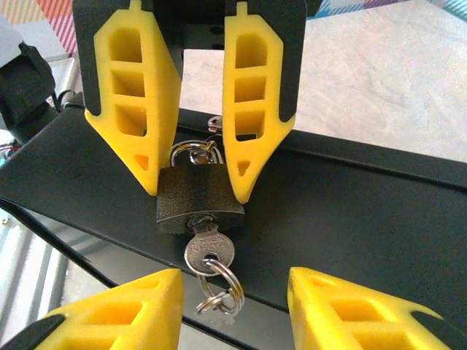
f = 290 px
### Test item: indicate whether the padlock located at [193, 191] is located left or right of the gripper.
left

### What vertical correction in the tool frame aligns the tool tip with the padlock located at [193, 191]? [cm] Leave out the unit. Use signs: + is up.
2.1

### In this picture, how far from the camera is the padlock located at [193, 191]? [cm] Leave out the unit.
10.6

